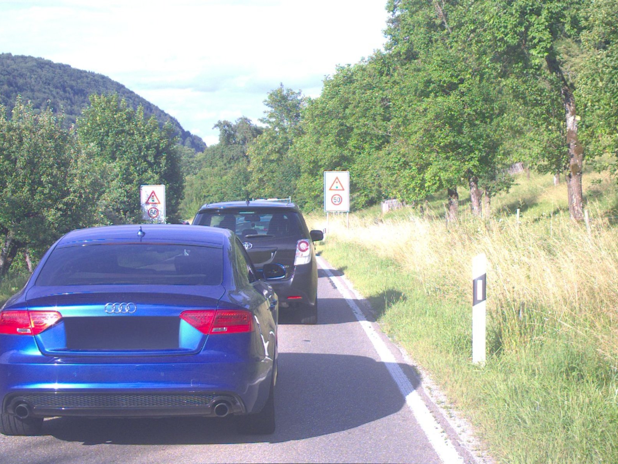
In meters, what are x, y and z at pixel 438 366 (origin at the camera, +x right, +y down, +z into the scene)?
(1.21, 1.24, 12.30)

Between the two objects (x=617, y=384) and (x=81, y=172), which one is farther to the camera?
(x=81, y=172)

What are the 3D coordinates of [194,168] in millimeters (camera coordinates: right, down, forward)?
(-6649, -3621, 76510)

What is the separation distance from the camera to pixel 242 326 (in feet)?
25.9

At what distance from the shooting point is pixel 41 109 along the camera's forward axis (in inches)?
1721

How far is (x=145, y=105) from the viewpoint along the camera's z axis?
75776 millimetres

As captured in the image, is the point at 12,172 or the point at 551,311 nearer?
the point at 551,311

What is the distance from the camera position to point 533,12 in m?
25.4

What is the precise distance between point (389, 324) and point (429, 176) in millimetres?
26536

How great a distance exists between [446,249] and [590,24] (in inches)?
233

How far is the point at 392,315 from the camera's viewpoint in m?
18.8

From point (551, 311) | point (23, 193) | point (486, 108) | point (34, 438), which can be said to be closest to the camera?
point (34, 438)

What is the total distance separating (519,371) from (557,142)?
1544cm

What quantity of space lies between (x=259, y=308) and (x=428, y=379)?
3994 mm

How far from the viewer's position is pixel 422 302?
734 inches

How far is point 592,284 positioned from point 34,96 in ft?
110

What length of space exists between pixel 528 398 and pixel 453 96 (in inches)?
1187

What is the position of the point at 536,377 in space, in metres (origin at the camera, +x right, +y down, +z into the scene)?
(1.85, 1.18, 10.78)

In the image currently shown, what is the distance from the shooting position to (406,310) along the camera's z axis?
56.7 ft

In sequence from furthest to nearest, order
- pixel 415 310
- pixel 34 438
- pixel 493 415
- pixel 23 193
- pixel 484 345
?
1. pixel 23 193
2. pixel 415 310
3. pixel 484 345
4. pixel 493 415
5. pixel 34 438

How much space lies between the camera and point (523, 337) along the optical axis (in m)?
12.8

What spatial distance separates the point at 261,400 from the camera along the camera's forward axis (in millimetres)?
7887

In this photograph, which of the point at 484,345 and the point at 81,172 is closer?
the point at 484,345
